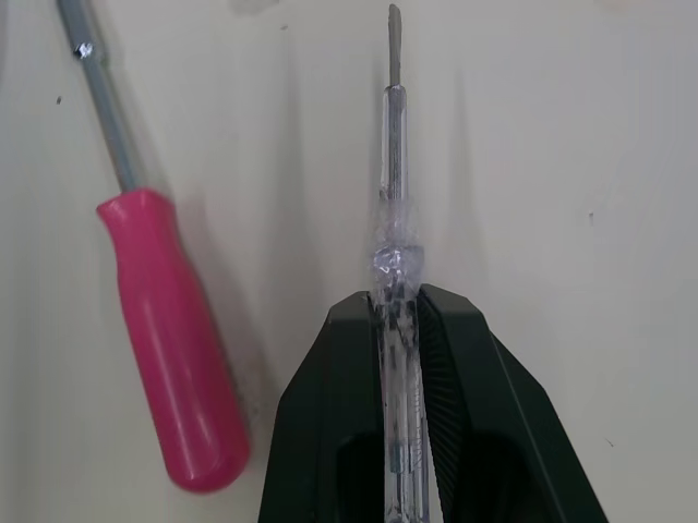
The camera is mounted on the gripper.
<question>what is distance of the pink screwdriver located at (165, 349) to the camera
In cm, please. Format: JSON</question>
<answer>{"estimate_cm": 12.3}</answer>
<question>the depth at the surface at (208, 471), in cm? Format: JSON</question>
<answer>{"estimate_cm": 11.9}</answer>
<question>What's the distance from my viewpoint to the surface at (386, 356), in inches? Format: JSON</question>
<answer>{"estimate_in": 3.8}</answer>
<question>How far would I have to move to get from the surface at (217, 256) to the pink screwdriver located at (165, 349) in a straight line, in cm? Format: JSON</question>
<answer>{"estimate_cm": 3.4}</answer>
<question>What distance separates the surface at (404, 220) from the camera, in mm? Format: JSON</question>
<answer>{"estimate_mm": 130}</answer>
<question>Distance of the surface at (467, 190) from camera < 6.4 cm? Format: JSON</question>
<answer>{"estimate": false}</answer>
